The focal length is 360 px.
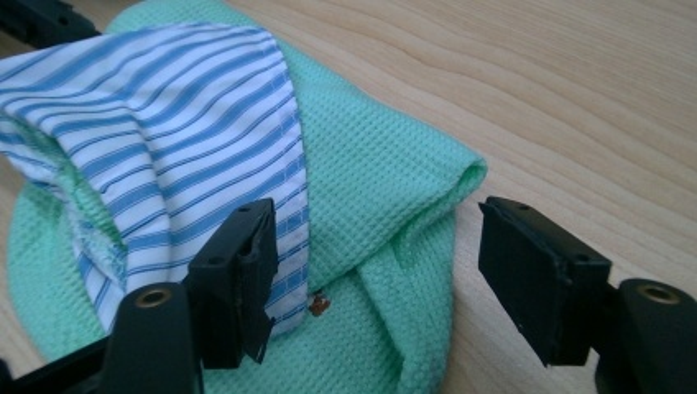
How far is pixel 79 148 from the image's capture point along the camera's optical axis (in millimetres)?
96

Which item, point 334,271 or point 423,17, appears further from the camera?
point 423,17

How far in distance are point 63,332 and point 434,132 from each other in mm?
122

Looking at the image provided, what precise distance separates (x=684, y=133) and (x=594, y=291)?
0.429 feet

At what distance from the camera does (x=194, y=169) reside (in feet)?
0.352

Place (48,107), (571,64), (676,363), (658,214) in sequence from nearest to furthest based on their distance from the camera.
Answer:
(676,363)
(48,107)
(658,214)
(571,64)

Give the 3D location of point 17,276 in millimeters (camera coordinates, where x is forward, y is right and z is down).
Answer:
(100, -93, 22)

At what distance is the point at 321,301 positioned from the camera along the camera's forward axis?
114 millimetres

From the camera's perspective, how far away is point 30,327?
0.094 metres

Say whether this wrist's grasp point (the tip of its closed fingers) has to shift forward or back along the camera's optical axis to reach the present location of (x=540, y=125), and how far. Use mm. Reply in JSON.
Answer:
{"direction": "forward", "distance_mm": 36}

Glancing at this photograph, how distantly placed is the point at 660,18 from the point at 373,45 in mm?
144

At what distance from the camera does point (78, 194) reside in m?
0.100

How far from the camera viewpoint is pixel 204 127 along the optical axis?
117 mm

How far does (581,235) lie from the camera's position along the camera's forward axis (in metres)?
0.126

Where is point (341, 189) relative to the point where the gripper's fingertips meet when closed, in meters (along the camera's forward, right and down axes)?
(0.004, -0.011, -0.009)

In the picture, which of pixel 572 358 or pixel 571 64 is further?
pixel 571 64

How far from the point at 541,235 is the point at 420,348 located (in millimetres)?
49

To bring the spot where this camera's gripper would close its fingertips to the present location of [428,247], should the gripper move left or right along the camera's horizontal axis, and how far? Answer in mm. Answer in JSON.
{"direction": "right", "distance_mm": 18}

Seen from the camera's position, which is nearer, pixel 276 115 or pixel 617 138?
pixel 276 115

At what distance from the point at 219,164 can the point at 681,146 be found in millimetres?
176

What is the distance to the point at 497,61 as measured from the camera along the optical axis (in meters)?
0.166

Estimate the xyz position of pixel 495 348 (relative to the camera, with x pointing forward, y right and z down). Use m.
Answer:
(0.109, 0.045, 0.047)

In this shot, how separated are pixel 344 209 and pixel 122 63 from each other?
0.283 ft

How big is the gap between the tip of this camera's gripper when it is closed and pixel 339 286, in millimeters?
25

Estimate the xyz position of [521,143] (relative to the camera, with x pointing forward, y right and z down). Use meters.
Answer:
(0.144, 0.070, -0.021)

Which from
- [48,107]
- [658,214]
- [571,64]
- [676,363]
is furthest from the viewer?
[571,64]

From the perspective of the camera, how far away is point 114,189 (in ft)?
0.308
